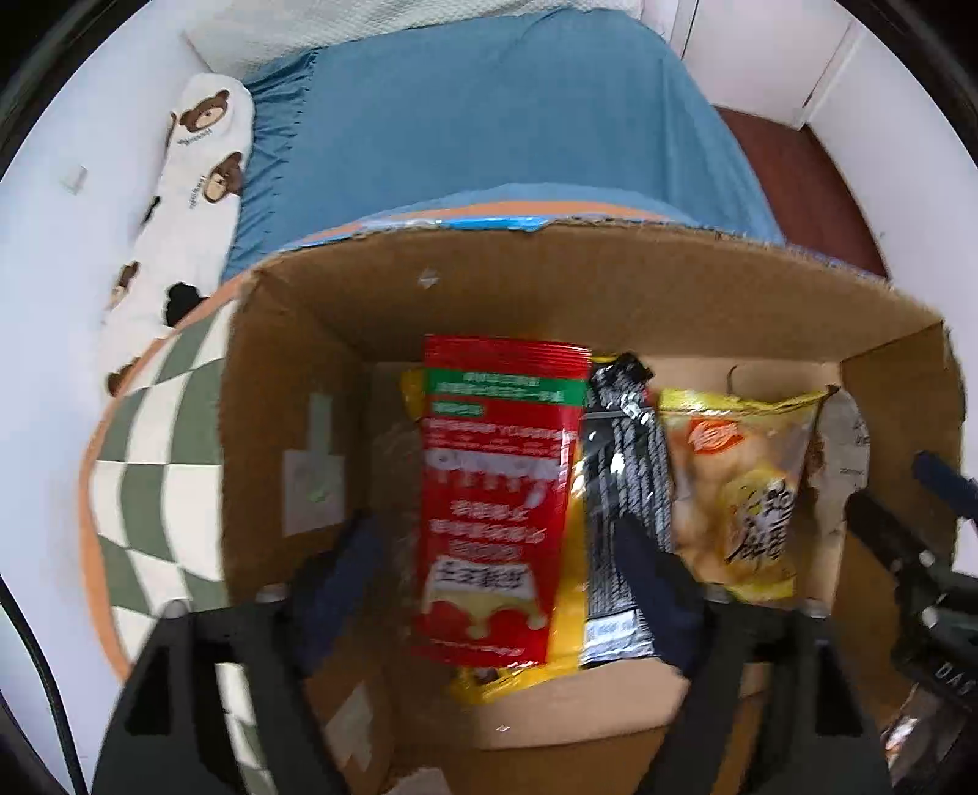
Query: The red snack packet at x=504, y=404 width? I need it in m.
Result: Roughly 0.05 metres.
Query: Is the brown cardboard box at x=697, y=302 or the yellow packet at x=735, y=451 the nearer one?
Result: The brown cardboard box is the nearer one.
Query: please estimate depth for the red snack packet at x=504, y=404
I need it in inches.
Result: The camera is 5 inches from the red snack packet at x=504, y=404.
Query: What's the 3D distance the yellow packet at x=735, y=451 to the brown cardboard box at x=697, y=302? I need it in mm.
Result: About 71 millimetres, straight-line.
